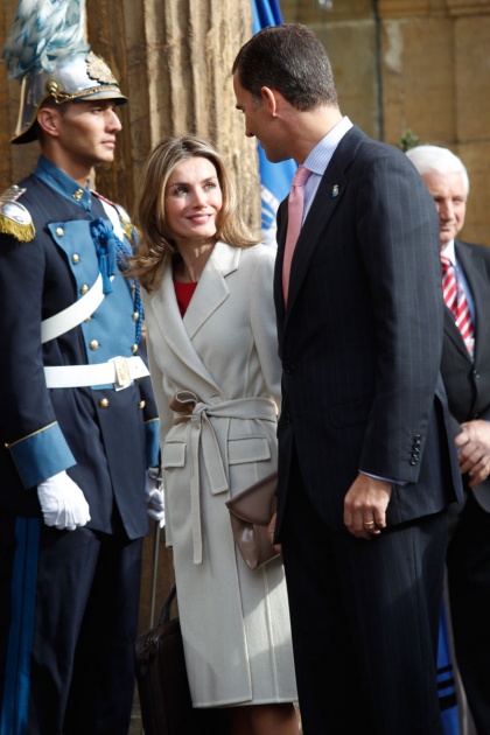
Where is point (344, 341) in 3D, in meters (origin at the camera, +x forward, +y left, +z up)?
(4.98, -0.22, 0.06)

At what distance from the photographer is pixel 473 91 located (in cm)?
1423

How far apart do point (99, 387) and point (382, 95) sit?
8.28m

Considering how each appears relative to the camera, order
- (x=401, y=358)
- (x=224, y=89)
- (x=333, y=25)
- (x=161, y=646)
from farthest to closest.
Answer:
(x=333, y=25) > (x=224, y=89) > (x=161, y=646) > (x=401, y=358)

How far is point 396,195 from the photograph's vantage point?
487cm

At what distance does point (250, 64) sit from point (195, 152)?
106 centimetres

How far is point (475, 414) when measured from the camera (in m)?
6.36

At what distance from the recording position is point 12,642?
6.33 m

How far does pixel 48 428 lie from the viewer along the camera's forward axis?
6247 mm

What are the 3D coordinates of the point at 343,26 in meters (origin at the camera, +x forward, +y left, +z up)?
(14.61, -0.64, 2.21)

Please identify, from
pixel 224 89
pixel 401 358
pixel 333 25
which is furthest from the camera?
pixel 333 25

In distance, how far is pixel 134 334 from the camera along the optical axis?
22.3 ft

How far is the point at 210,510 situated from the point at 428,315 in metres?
1.39

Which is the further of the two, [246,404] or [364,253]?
[246,404]

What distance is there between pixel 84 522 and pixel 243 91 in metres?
1.52

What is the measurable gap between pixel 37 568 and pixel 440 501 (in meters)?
1.68

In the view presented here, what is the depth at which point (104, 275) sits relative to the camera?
662cm

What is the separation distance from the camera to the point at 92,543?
644 centimetres

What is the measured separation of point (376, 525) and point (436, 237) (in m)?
0.65

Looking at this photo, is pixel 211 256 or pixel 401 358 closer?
pixel 401 358

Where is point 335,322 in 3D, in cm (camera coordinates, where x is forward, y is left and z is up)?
(499, -20, 10)

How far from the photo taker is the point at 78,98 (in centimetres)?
669
